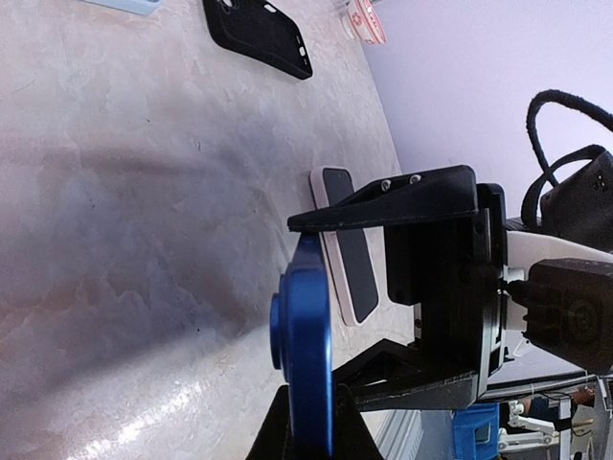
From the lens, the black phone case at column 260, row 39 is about 263mm away.
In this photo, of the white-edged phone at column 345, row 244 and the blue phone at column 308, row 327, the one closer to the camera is the blue phone.
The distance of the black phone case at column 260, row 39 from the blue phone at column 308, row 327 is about 281mm.
